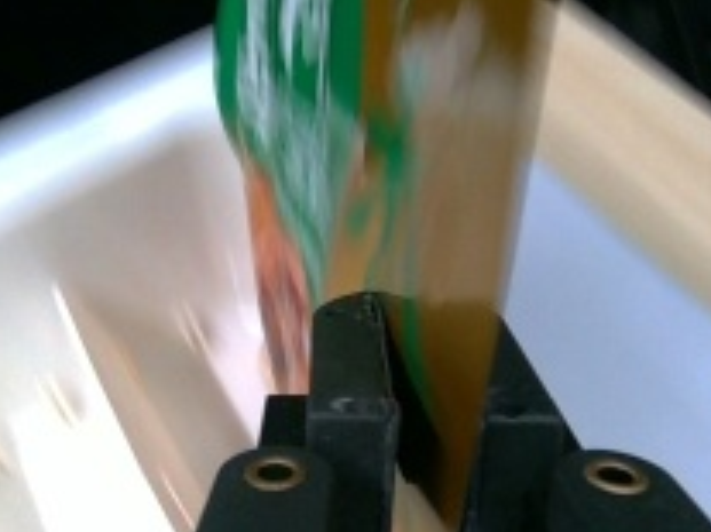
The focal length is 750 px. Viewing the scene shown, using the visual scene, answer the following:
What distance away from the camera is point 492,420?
7.5cm

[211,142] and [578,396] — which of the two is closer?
[211,142]

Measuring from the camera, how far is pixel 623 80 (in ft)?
1.196

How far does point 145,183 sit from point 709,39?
1.229 m

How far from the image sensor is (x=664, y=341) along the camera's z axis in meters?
0.262

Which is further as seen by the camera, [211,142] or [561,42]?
[561,42]

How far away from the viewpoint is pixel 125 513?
23.3 cm

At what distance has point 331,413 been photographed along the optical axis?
7.5 centimetres

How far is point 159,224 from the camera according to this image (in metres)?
0.220

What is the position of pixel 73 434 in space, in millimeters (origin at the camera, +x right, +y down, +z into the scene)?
(-96, 57, 247)

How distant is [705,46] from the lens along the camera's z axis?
121.4 centimetres

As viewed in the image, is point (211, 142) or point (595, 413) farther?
point (595, 413)

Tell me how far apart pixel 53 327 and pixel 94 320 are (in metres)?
0.014

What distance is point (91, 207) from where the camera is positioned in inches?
7.91

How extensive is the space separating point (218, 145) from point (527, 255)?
5.19 inches

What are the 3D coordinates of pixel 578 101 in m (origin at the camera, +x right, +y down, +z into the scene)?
(0.104, -0.077, 0.358)

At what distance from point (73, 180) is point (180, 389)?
0.084 metres

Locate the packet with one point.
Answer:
[407, 60]
